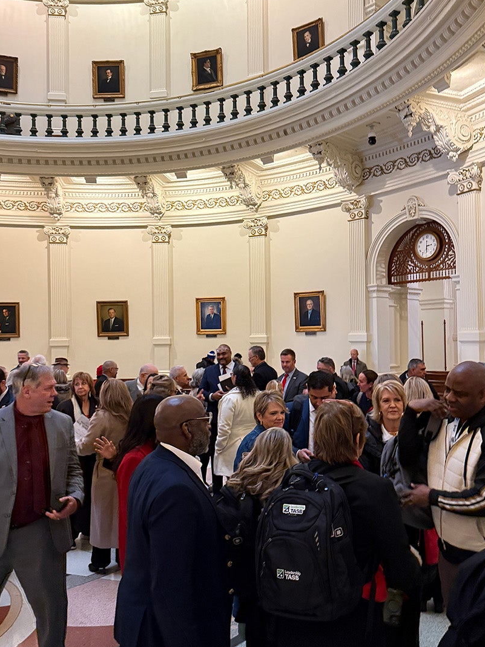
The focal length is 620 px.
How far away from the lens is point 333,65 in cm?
1278

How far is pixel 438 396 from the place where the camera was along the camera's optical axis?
10.2m

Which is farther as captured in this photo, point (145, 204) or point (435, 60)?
point (145, 204)

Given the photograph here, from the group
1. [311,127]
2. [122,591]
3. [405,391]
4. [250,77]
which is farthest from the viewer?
[250,77]

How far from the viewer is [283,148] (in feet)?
39.0

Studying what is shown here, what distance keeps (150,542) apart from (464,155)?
9.43 m

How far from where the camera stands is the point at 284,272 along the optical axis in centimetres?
1387

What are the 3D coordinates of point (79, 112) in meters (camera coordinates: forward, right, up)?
(15.16, -3.98, 5.14)

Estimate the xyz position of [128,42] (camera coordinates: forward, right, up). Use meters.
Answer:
(15.68, -2.88, 7.10)

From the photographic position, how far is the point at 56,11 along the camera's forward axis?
15586 millimetres

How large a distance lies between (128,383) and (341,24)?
29.8 ft

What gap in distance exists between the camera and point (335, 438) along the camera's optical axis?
8.64ft

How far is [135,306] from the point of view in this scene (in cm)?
1519

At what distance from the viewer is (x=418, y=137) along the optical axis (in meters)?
11.1

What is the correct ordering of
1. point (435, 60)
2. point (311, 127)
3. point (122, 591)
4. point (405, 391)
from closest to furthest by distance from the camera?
point (122, 591)
point (405, 391)
point (435, 60)
point (311, 127)

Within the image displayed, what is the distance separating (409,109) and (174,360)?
8.03 metres

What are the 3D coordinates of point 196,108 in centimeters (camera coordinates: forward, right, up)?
(1485, -110, 512)

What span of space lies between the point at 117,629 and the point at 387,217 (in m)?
10.4

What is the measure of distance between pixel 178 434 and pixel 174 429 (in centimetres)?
3

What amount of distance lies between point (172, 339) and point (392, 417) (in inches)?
439

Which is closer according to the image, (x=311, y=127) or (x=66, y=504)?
(x=66, y=504)

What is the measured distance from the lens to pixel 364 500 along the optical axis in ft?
8.23

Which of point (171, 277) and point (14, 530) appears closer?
point (14, 530)
